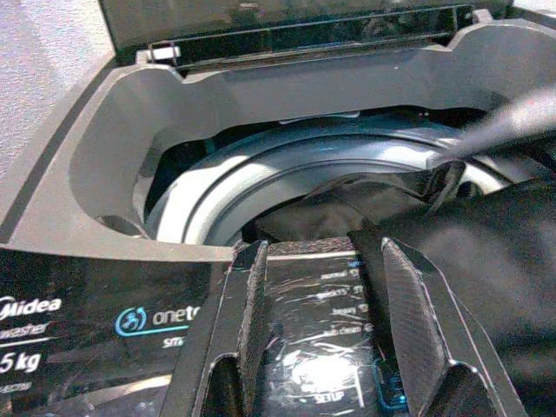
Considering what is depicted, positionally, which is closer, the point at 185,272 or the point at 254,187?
the point at 185,272

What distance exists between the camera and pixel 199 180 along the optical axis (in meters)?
0.425

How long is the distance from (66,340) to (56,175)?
0.123 meters

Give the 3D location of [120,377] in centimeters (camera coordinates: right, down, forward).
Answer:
(-5.4, 5.8, 11.9)

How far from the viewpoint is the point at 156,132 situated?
360 millimetres

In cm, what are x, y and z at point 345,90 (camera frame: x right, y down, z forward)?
(7.5, -13.1, 39.5)

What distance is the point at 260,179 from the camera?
478mm

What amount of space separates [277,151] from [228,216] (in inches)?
4.32

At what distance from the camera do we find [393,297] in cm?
10.1

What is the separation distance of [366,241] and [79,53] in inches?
23.05

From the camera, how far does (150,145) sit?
350 mm

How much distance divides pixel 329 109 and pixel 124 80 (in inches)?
8.64

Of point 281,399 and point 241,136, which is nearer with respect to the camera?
point 281,399

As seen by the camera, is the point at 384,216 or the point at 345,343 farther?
the point at 384,216

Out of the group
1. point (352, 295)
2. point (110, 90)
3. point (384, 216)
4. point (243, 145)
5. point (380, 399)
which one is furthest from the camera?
point (243, 145)

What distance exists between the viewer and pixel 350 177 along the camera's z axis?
46.9 centimetres

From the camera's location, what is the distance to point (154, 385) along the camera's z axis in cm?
11.7

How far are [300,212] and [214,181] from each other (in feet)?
0.373

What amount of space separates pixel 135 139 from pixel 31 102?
268 mm

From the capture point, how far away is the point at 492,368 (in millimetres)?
64

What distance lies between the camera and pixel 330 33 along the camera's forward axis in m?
0.368

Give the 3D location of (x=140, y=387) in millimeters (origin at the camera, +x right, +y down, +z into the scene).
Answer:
(-46, 60, 117)

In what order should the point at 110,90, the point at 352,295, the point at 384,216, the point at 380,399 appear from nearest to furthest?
the point at 380,399, the point at 352,295, the point at 110,90, the point at 384,216
